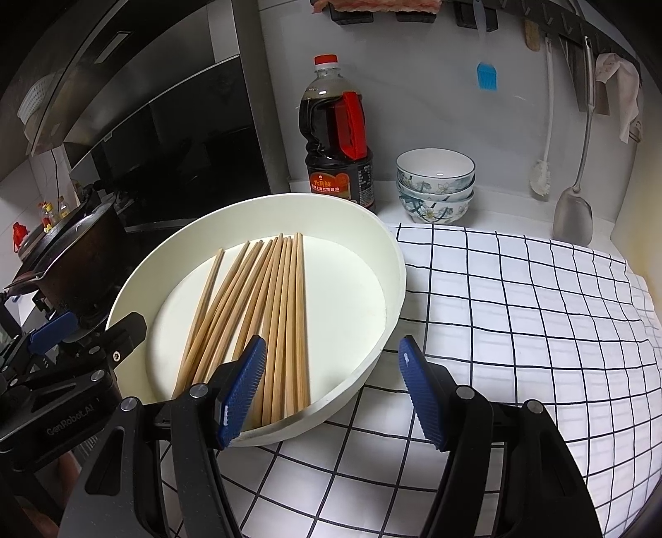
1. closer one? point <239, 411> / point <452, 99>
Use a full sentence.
Weighing point <239, 411> against point <452, 99> for camera distance, the nearer is point <239, 411>.
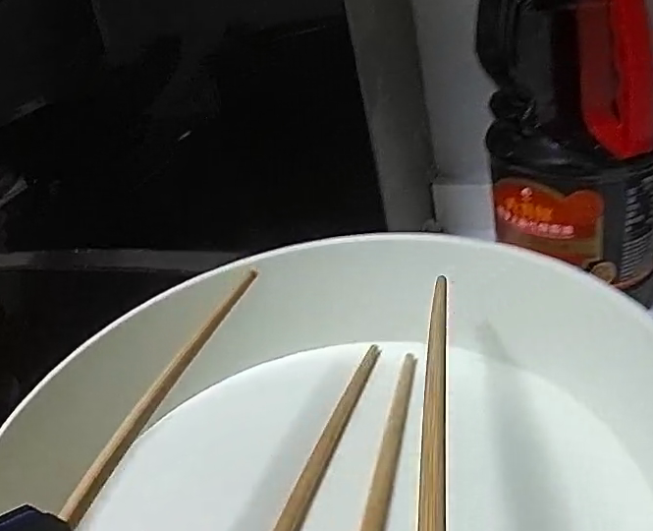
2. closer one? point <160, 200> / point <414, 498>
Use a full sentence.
Weighing point <160, 200> against point <414, 498> for camera distance, the nearer is point <414, 498>.
